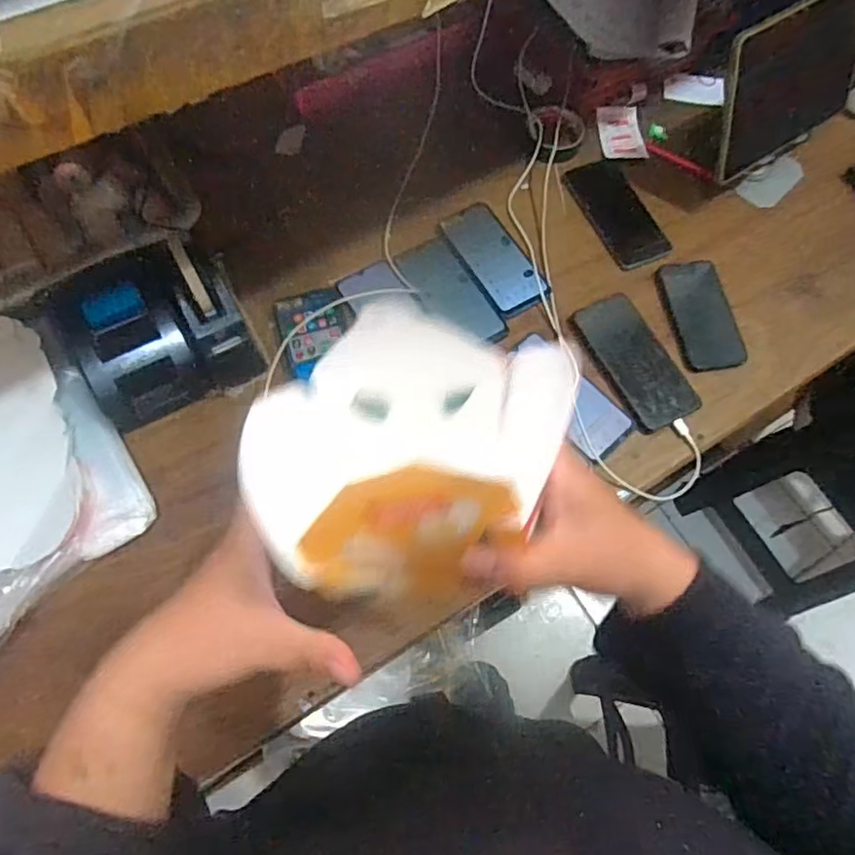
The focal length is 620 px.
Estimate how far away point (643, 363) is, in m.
0.716
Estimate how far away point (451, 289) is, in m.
0.743
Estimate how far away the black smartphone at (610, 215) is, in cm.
79.8
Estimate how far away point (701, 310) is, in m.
0.739
